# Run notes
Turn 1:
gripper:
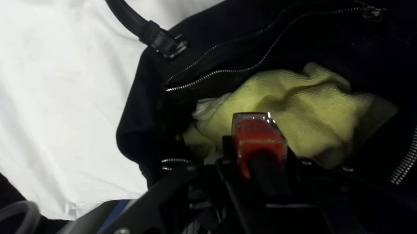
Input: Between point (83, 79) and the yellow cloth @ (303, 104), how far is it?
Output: 29.7 centimetres
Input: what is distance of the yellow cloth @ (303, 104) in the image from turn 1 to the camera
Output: 25.0 centimetres
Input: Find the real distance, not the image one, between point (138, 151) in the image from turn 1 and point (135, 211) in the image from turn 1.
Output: 11.6 centimetres
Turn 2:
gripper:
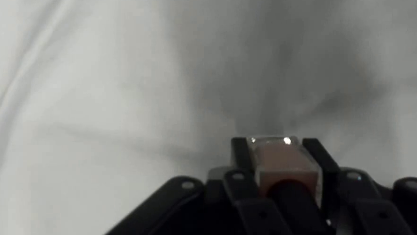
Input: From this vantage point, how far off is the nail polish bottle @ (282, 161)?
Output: 14.4 centimetres
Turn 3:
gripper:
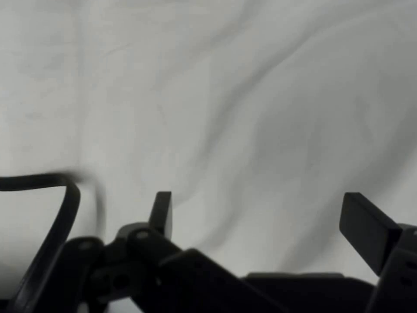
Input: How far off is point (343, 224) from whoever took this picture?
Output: 16.1 centimetres
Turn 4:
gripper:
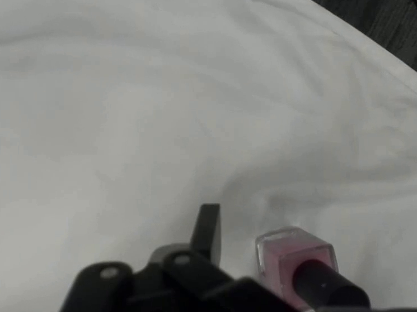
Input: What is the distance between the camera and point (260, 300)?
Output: 8.9 centimetres
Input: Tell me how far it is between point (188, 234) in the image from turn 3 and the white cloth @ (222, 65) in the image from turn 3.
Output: 15.8 centimetres
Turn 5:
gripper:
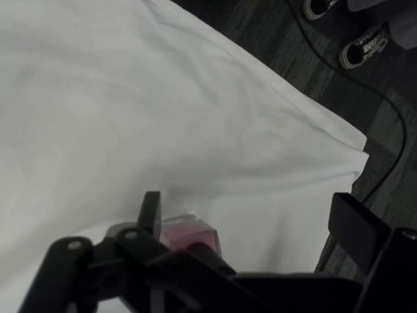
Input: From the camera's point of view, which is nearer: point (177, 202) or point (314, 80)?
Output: point (177, 202)
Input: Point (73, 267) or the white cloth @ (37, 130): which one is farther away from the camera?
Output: the white cloth @ (37, 130)
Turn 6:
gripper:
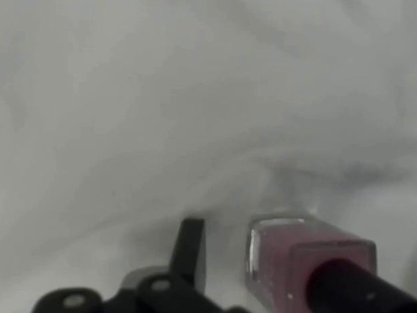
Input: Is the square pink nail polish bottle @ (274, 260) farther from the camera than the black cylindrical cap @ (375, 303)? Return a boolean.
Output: true
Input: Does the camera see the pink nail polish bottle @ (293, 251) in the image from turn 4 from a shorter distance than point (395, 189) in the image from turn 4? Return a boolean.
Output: true
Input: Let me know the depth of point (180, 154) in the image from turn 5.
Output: 20.5 centimetres
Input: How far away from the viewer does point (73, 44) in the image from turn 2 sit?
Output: 21.8 centimetres
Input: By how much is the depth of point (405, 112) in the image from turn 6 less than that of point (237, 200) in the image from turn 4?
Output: 3.7 centimetres
